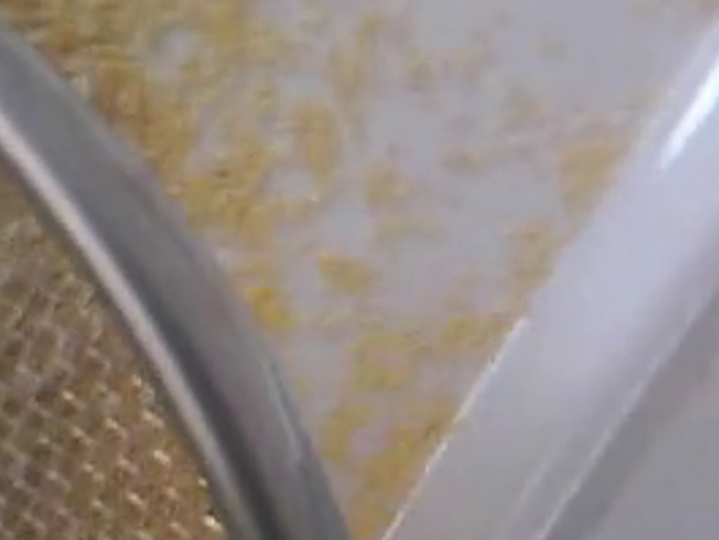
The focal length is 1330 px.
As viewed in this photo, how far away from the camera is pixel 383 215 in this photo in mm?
172

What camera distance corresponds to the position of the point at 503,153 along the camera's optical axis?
0.169m

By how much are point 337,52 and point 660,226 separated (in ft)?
0.150

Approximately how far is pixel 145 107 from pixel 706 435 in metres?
0.084

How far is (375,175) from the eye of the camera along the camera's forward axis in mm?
172

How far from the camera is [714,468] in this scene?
17.5cm

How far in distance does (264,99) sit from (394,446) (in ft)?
0.158

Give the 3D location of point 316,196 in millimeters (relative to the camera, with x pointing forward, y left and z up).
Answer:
(172, 6, 9)

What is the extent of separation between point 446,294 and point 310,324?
18 mm

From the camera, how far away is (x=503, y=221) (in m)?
0.171

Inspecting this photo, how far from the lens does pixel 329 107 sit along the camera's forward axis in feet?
0.560

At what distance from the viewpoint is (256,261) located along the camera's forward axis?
17.2 cm

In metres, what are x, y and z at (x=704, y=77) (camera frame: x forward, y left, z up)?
(0.165, -0.042, 0.023)

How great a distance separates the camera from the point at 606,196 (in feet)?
0.553

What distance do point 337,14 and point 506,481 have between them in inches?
2.51

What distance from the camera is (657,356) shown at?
171mm

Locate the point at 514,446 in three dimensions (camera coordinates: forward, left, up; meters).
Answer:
(0.174, -0.020, -0.023)

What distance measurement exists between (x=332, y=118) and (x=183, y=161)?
20 mm
